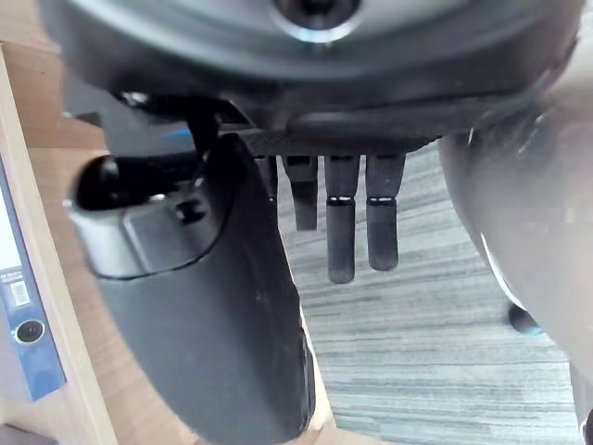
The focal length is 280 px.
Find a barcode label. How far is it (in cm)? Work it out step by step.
Position in the image: (19, 292)
Endpoints: (16, 282), (24, 305)
Span in the image = √((24 − 16)² + (305 − 282)²) = 24 px
True span ≈ 2.7 cm
Distance from the camera = focal length × true span ÷ span in the image = 280 × 2.7 ÷ 24 = 31.5 cm
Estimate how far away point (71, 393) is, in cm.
32.2
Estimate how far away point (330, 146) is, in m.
0.078
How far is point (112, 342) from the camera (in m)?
0.380
